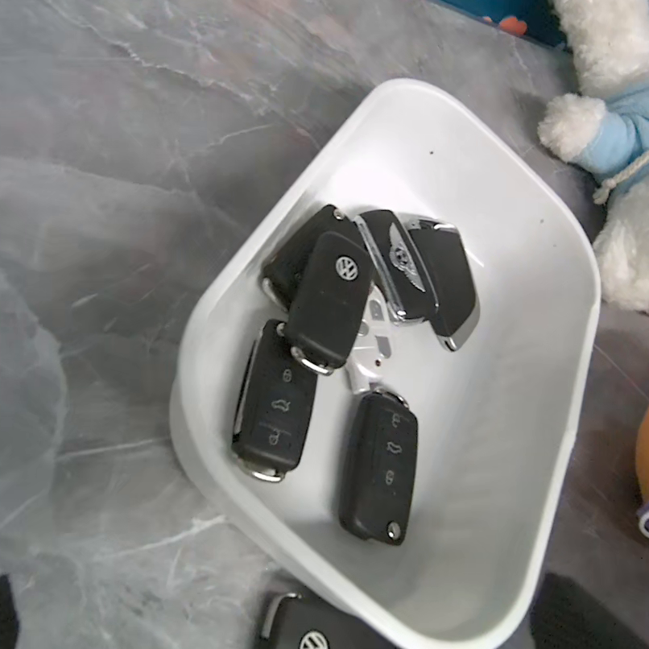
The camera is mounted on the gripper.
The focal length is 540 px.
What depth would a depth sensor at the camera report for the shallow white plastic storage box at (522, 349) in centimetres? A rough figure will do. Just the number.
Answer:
31
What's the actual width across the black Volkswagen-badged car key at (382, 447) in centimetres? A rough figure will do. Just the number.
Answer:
4
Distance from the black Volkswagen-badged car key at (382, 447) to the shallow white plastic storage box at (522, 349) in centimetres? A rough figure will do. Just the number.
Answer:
11
